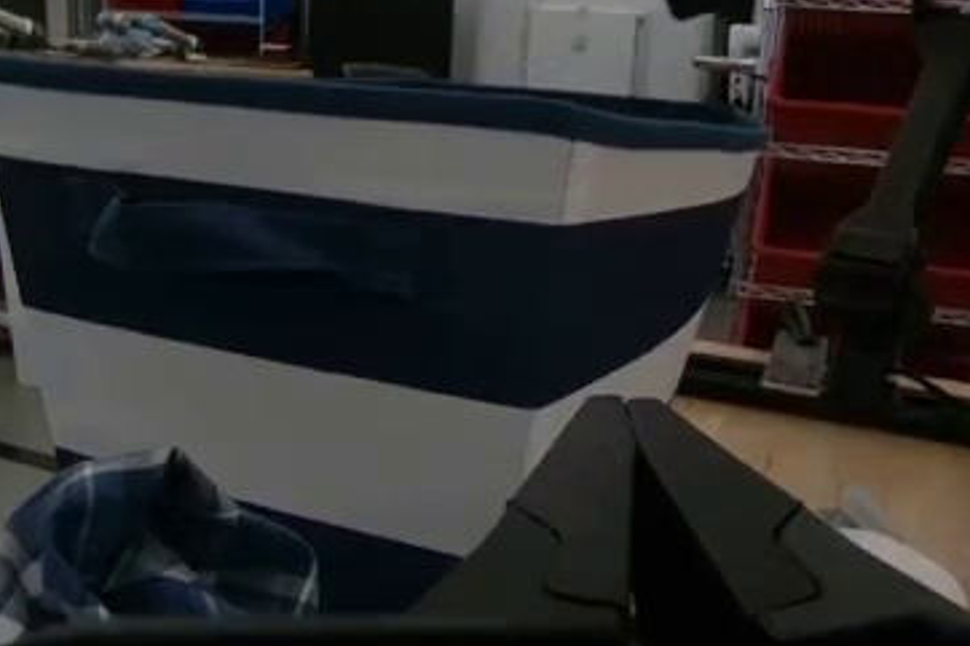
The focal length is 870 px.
For the jaws to point directly at the plaid shirt at (x=129, y=540), the camera frame direction is down.
The approach depth from the fingertips to the plaid shirt at (x=129, y=540) is about 6.3 cm.
The TCP must translate sideways to align with the plaid shirt at (x=129, y=540), by 10.4 cm left.
With the gripper as reference, the bin at (x=349, y=269) sits to the left.
